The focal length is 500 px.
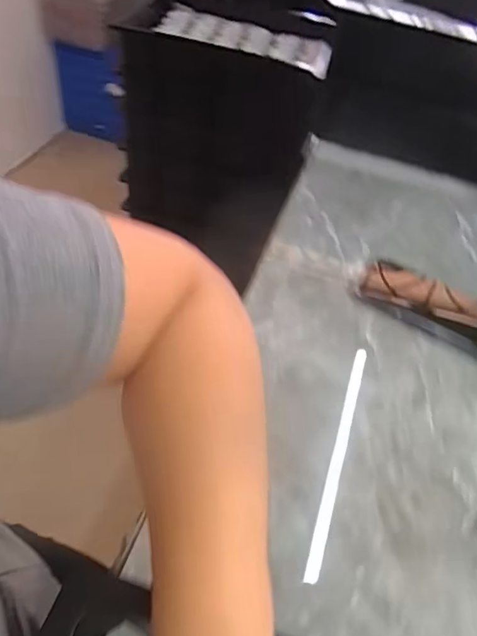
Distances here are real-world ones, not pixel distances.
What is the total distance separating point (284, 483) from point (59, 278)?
0.852 ft

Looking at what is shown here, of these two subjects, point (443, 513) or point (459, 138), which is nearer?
point (443, 513)

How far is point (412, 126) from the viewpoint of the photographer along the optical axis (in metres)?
0.771

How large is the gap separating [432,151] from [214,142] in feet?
1.766

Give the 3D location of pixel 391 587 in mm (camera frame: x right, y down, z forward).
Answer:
(114, 203, 353)

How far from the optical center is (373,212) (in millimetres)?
697

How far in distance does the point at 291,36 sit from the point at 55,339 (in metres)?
1.244

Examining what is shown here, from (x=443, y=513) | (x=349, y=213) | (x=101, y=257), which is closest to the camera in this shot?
(x=101, y=257)

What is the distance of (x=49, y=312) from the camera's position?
7.74 inches

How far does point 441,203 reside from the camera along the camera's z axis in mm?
727

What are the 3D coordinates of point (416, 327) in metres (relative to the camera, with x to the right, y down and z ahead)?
(0.186, 0.015, 0.538)

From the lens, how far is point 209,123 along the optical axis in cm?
115.2

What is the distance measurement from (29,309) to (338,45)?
2.206 ft

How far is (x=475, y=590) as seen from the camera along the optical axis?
358mm

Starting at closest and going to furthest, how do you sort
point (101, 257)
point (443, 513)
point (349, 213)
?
1. point (101, 257)
2. point (443, 513)
3. point (349, 213)

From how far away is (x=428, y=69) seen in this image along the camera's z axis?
705 millimetres

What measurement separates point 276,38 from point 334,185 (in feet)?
2.252

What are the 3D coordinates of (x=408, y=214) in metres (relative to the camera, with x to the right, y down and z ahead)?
(0.226, -0.129, 0.702)

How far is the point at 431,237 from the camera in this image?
662mm

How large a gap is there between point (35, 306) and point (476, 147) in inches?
28.39

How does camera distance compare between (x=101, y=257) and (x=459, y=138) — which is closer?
(x=101, y=257)

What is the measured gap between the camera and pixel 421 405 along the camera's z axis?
470mm

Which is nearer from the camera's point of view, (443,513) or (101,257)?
(101,257)
